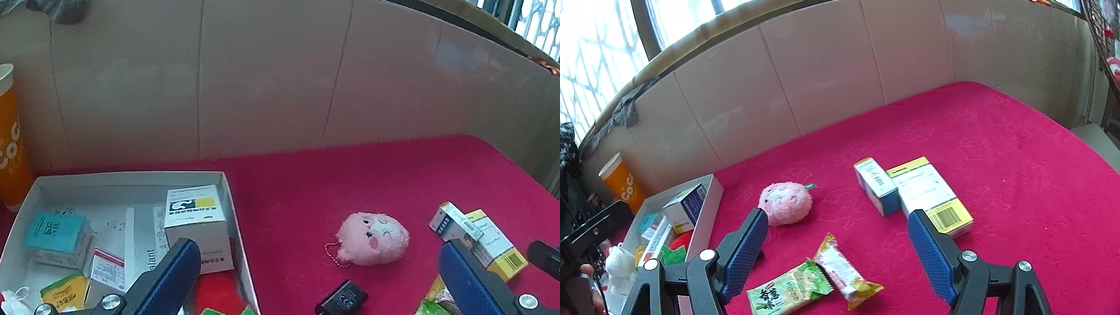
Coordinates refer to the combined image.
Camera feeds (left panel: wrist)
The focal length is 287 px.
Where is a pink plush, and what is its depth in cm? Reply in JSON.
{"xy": [375, 237], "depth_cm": 27.4}
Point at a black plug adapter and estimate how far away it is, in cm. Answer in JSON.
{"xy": [341, 304], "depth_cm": 22.5}
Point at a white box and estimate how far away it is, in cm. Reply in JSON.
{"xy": [249, 288], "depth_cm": 20.5}
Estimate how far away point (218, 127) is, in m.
0.369
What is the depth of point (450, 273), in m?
0.099
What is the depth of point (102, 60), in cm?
24.6
